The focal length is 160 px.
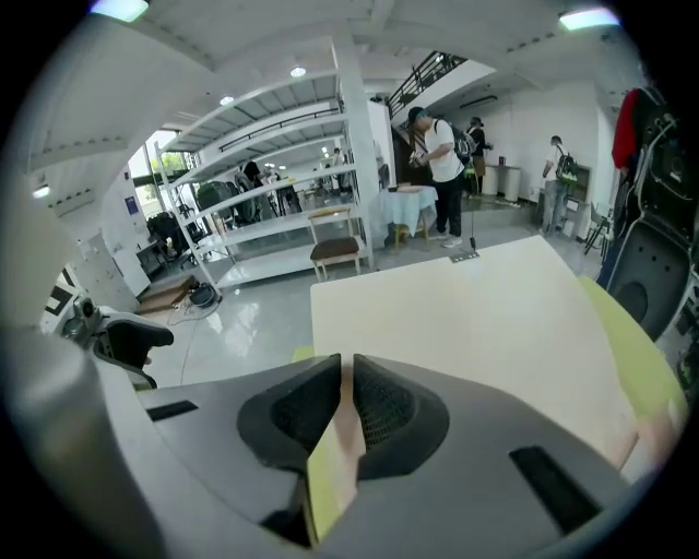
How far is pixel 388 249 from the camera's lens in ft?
6.827

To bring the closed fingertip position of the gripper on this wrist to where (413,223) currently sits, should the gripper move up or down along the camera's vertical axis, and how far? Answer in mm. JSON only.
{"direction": "up", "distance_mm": 582}

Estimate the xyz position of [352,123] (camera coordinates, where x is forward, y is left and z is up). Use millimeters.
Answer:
(1347, -33, 1567)

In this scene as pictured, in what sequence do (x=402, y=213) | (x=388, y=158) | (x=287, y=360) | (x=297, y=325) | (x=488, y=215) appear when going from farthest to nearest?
(x=388, y=158), (x=488, y=215), (x=402, y=213), (x=297, y=325), (x=287, y=360)

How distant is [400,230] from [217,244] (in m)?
2.040

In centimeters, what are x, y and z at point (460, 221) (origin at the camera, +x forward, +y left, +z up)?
(179.2, -139.7, 68.7)

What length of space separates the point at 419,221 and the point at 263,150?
6.289ft

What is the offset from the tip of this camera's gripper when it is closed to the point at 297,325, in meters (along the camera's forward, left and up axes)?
(1.158, 0.406, -0.351)

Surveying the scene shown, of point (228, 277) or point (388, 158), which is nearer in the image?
point (228, 277)

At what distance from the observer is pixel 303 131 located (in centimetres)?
120.5

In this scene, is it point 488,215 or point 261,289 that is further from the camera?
point 488,215

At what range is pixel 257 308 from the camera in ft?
4.996

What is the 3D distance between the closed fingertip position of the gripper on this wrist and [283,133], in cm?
162.9

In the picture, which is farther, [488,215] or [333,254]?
[488,215]

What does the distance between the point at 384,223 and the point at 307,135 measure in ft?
4.171

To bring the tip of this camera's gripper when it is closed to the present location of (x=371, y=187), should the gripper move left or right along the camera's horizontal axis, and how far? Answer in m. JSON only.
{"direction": "right", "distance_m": 0.262}

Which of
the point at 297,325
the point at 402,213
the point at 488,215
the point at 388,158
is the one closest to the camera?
the point at 297,325

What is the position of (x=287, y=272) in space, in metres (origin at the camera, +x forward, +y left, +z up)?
(1.799, 0.691, 0.037)

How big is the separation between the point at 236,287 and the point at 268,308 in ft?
2.691

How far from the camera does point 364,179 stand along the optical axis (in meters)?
1.665

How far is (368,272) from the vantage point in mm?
1725

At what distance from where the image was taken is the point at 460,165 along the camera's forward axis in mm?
1440

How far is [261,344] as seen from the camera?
1.160 metres

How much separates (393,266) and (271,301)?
4.349 feet

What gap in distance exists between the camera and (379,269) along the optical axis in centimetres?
174.8

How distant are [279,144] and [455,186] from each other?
2022 mm

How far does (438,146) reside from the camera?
136.4 cm
